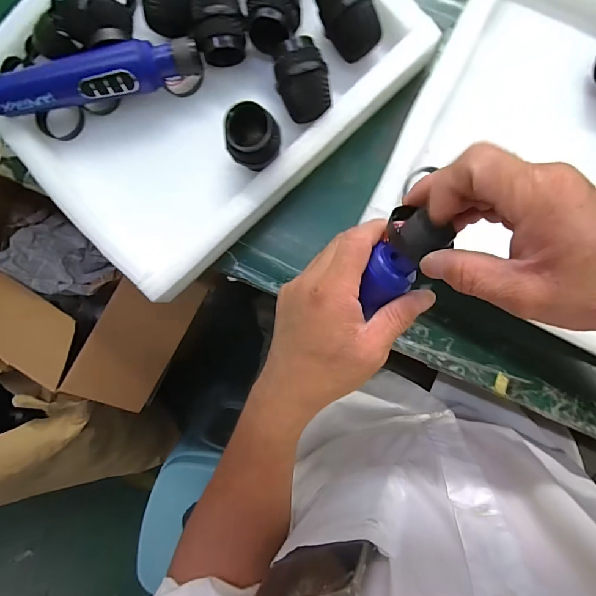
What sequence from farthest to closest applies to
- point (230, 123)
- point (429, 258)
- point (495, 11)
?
point (495, 11) → point (230, 123) → point (429, 258)

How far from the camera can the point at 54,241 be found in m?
0.67

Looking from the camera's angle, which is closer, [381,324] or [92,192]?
[381,324]

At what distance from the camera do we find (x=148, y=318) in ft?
2.11

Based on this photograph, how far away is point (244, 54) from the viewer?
1.216 ft

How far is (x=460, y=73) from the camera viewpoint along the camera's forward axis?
349mm

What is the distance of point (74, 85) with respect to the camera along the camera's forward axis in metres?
0.36

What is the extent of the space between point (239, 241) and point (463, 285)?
0.25m

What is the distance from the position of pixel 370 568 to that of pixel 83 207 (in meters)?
0.38

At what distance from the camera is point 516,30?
35.4 centimetres

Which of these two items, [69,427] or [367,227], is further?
[69,427]

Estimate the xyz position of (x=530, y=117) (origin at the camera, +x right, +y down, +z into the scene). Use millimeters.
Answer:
(218, -168, 356)

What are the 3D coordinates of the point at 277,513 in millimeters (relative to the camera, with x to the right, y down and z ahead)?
(-15, 163, 282)

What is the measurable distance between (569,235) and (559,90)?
0.27 metres

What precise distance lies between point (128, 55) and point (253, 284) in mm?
228

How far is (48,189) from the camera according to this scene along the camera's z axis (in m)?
0.37

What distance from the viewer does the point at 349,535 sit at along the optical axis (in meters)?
0.26

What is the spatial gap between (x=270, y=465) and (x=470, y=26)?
0.41 m

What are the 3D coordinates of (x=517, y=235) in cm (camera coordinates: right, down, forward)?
(11.1, -3.1, 18.9)

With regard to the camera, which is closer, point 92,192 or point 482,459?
point 482,459

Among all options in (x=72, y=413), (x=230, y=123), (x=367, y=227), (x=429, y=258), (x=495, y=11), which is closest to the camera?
(x=429, y=258)

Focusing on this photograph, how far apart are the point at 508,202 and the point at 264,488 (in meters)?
0.24

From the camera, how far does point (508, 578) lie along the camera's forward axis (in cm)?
21.2
